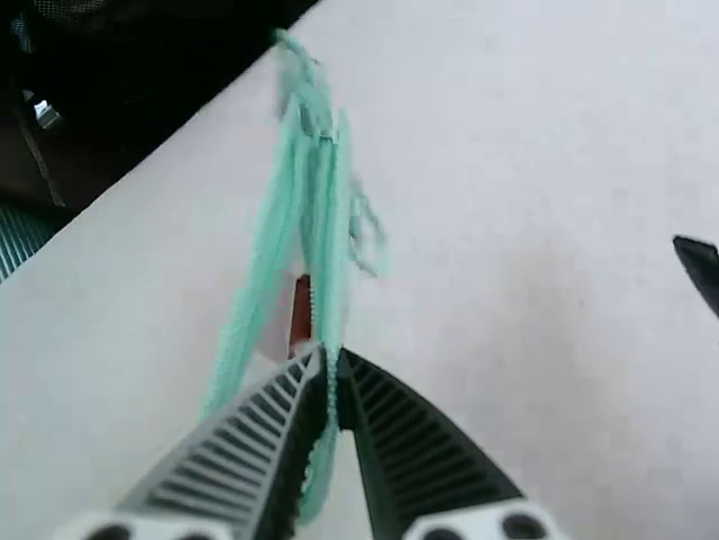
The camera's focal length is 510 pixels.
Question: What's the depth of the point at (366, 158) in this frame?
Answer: 0.346 metres

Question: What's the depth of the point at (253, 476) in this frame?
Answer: 0.091 metres

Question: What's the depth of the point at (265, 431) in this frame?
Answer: 0.102 metres

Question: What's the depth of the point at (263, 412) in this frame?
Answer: 0.107 metres

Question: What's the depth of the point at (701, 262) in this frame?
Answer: 0.164 metres

